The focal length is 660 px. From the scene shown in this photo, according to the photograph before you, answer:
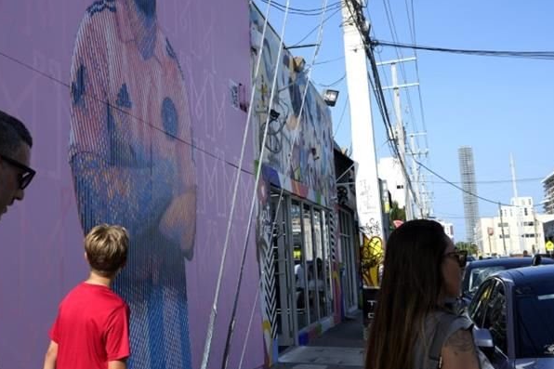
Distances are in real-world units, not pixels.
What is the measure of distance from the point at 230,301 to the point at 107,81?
3.90 metres

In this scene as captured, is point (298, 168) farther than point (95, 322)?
Yes

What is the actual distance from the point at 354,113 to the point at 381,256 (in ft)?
9.03

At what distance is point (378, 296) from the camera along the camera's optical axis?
2549 mm

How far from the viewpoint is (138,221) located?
20.1ft

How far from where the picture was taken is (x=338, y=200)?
18.3m

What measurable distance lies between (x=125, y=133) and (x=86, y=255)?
2899 millimetres

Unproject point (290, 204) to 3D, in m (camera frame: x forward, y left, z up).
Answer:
(12.27, -0.24, -0.37)

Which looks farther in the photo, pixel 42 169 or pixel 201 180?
pixel 201 180

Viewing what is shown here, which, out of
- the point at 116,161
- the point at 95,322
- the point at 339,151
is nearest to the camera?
the point at 95,322

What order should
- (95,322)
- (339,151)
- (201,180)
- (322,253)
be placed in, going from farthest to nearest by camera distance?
1. (339,151)
2. (322,253)
3. (201,180)
4. (95,322)

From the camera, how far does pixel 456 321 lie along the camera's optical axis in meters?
2.22

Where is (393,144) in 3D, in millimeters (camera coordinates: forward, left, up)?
(23389, -4066, 1410)

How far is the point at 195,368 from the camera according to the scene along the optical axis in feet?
23.4

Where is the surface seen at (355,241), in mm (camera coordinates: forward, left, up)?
(21139, -2453, -1768)

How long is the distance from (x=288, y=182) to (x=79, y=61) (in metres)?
7.12

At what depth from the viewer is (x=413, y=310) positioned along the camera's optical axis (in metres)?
2.28

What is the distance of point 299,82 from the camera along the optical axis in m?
13.6

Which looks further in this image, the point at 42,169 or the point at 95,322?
the point at 42,169

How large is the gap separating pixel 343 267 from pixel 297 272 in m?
5.58

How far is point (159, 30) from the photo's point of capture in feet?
22.7

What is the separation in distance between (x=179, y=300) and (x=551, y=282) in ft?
12.0

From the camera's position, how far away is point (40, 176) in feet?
15.1
